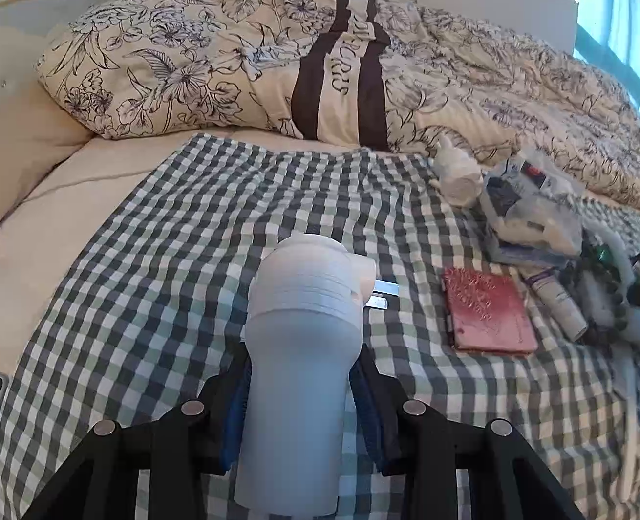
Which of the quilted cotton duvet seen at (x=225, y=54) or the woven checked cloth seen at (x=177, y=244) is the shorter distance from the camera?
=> The woven checked cloth, I think.
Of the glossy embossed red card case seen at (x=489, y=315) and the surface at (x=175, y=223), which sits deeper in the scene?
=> The surface at (x=175, y=223) is the farther one.
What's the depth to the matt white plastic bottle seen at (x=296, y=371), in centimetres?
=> Maybe 8.7 centimetres.
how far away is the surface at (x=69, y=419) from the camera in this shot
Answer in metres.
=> It's roughly 0.106 metres from the lens.
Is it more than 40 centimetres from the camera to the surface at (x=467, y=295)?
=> no
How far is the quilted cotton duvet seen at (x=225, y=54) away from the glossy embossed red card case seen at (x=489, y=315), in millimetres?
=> Around 446 millimetres, point to point.
